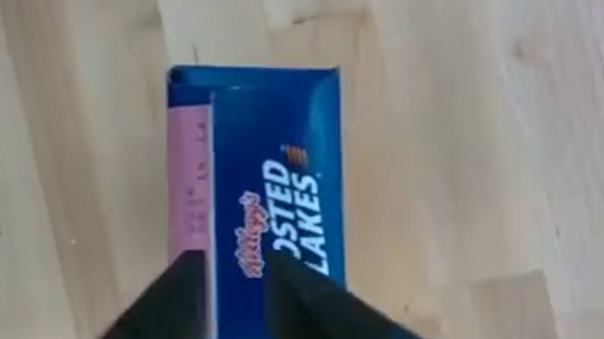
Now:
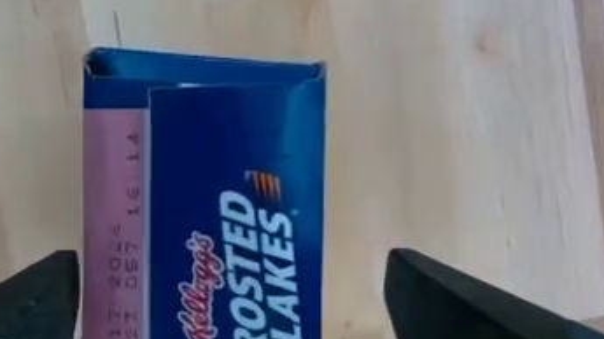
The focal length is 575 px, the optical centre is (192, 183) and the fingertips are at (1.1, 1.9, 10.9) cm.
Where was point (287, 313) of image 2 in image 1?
[316, 250]
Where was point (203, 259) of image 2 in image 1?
[253, 210]
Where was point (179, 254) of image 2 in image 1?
[235, 207]
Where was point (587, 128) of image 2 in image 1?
out of view
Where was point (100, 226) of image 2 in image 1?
[180, 189]
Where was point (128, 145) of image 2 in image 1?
[197, 131]
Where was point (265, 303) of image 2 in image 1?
[299, 242]
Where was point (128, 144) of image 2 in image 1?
[198, 130]
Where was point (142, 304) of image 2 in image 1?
[210, 245]
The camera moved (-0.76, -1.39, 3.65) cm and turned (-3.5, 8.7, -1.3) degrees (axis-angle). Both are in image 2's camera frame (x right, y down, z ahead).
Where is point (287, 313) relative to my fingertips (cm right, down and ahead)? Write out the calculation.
In image 1: (316, 250)
Lens distortion: small
Without the rotation = (316, 250) rotated by (3.5, -8.7, 1.3) degrees = (225, 215)
Disparity in y = 215 − 313 = -98 px
Pixels from centre = 215 − 183 = 32 px
Depth = (focal length × move down − pixels from centre × move ahead) ÷ disparity = (575 × (-1.39) − 32 × 3.65) ÷ (-98) = (-799.25 − 116.8) ÷ (-98) = -916.05 ÷ (-98) = 9.3 cm
Right of the camera = (x − centre x) × depth ÷ focal length = (287 − 192) × 9.3 ÷ 575 = 1.5 cm
Down from the camera = (y − centre y) × depth ÷ focal length = (313 − 183) × 9.3 ÷ 575 = 2.1 cm
Offset = (right, down, depth) − fingertips = (1.5, 2.1, 9.3) − (1.1, 1.9, 10.9) = (0.4, 0.2, -1.6) cm
Between the fingers? yes
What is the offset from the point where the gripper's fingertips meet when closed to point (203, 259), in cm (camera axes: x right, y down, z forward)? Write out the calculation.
In image 1: (253, 210)
Lens distortion: small
Without the rotation = (253, 210) rotated by (3.5, -8.7, 1.3) degrees = (165, 175)
Disparity in y = 175 − 259 = -84 px
Pixels from centre = 175 − 183 = -8 px
Depth = (focal length × move down − pixels from centre × move ahead) ÷ disparity = (575 × (-1.39) − (-8) × 3.65) ÷ (-84) = (-799.25 − (-29.2)) ÷ (-84) = -770.05 ÷ (-84) = 9.2 cm
Right of the camera = (x − centre x) × depth ÷ focal length = (203 − 192) × 9.2 ÷ 575 = 0.2 cm
Down from the camera = (y − centre y) × depth ÷ focal length = (259 − 183) × 9.2 ÷ 575 = 1.2 cm
Offset = (right, down, depth) − fingertips = (0.2, 1.2, 9.2) − (1.1, 1.9, 10.9) = (-0.9, -0.7, -1.7) cm
Between the fingers? maybe
